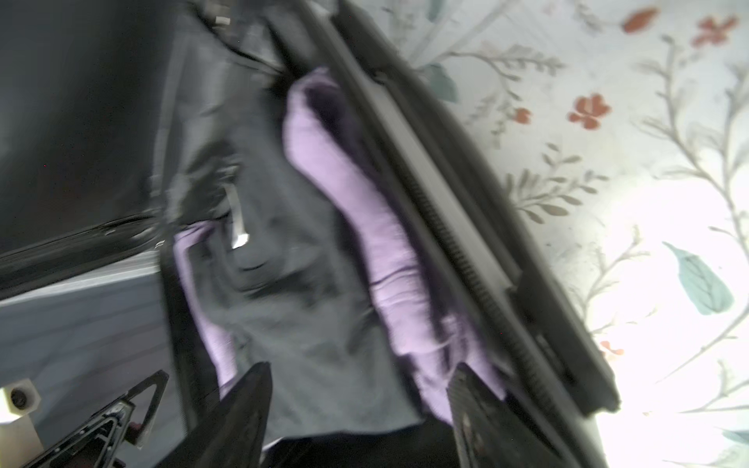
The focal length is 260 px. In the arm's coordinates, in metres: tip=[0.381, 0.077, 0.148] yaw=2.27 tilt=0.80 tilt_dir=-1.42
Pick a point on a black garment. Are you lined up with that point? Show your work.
Black garment: pixel (291, 284)
Where the gripper would land if lowered straight down: (414, 335)
Error right in the image ≈ -0.103 m
Error up in the image ≈ 0.003 m
Image right, in the arm's axes = (cos(yaw), sin(yaw)) = (cos(2.27), sin(2.27)) = (-0.644, 0.765)
Image up, in the arm's axes = (-sin(yaw), cos(yaw)) = (-0.765, -0.644)
Move = error right · image right + error up · image up = -0.103 · (-0.644, 0.765) + 0.003 · (-0.765, -0.644) = (0.064, -0.081) m
Goal = tip + move = (0.381, 0.077) + (0.064, -0.081) = (0.445, -0.004) m
Length of the move = √(0.064² + (-0.081)²) = 0.103 m
Lined up (within 0.02 m)? 0.103 ≥ 0.02, so no
